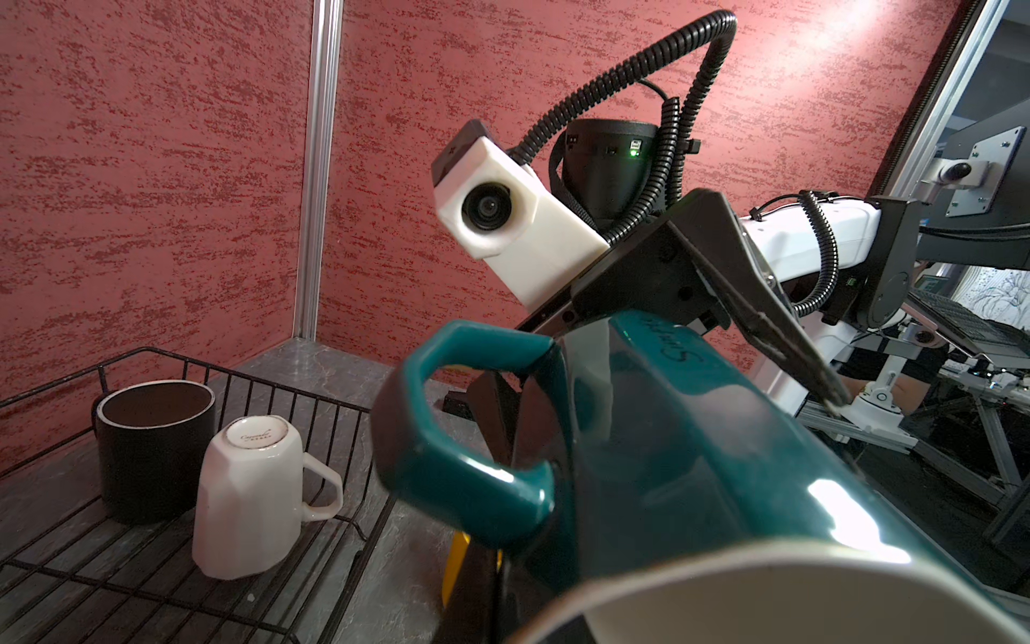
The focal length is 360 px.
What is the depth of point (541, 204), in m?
0.15
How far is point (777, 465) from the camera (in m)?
0.06
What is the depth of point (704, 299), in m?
0.16
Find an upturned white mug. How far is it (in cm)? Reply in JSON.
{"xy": [251, 502], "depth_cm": 29.9}
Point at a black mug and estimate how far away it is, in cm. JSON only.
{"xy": [153, 446], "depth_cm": 31.7}
